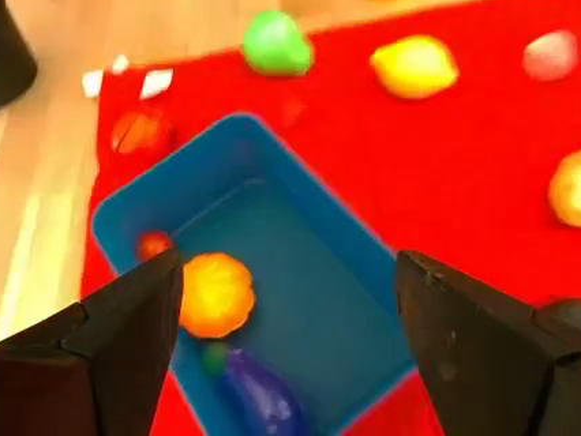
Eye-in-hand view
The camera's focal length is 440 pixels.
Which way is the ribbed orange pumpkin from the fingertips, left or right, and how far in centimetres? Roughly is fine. left: 3
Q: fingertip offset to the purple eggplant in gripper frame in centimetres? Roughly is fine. left: 0, then down: 13, then forward: 9
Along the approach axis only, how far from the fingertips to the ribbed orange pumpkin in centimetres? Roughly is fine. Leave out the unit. 13
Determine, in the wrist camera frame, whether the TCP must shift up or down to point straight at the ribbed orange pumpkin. down
